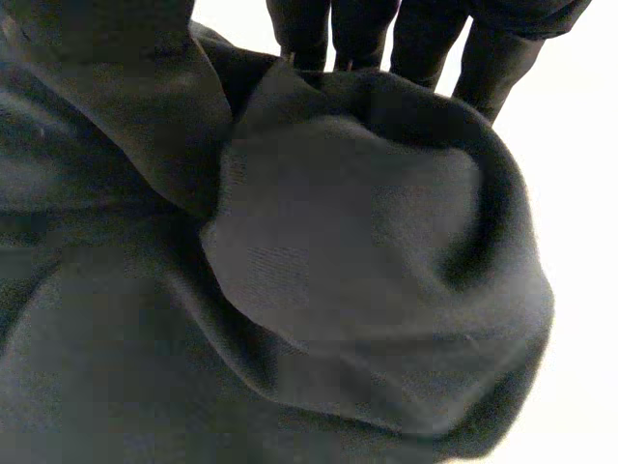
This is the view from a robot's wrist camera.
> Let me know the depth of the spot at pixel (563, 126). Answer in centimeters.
57 centimeters.
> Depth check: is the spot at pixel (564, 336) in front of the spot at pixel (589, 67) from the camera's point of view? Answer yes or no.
Yes
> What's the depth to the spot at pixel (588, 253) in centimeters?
54 centimeters.
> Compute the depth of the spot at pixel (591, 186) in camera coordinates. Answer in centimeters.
It's 56 centimeters away.
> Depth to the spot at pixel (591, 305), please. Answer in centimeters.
Approximately 52 centimeters.
